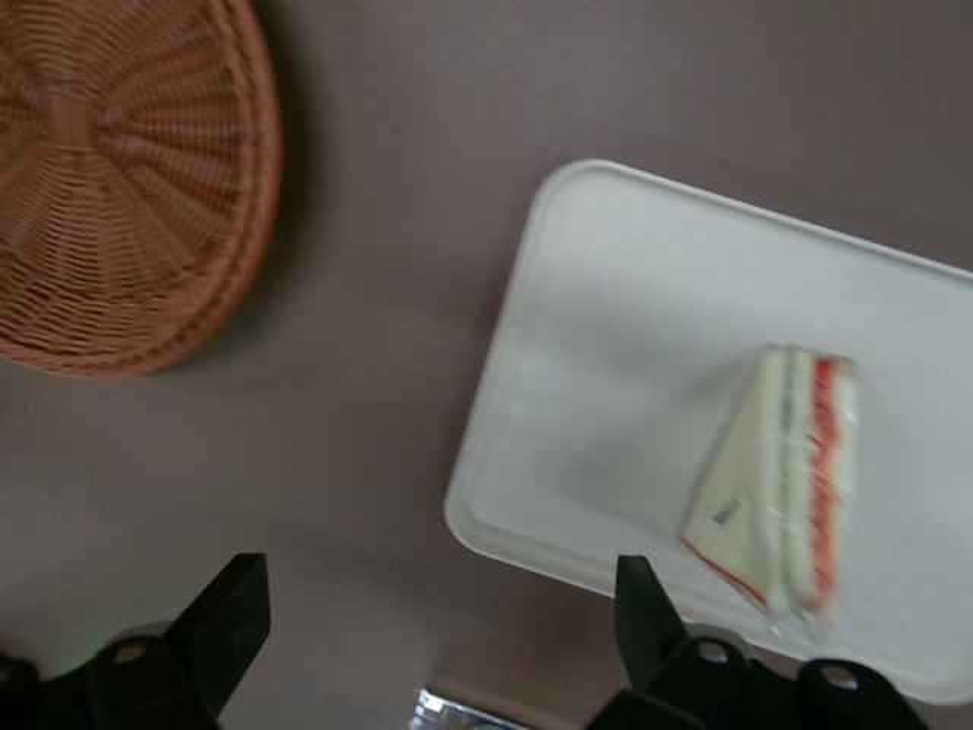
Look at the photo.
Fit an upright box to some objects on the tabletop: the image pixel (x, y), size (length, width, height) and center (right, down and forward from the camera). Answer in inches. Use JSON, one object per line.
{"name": "clear plastic object", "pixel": [768, 514], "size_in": [5.3, 2.0, 3.9], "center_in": [6.3, 2.5, 12.4]}

